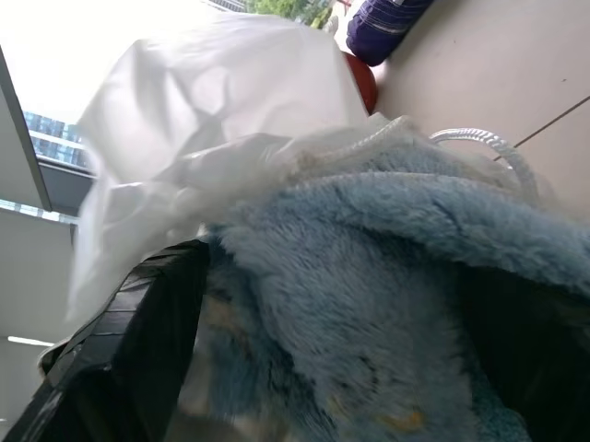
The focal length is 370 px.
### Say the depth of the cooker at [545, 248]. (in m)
Not visible.

### What depth would a depth sensor at the camera report for the surface at [100, 330] (m)?
Roughly 0.061 meters.

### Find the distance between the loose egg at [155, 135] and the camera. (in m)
No loose egg visible.

### Distance of the surface at [224, 415] from the lens (m)?
Roughly 0.092 meters.

### distance the surface at [360, 319] and the small fuzzy light-blue towel at [370, 276]
(in m)
Roughly 0.009 meters.

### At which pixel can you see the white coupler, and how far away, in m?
Not in the image.

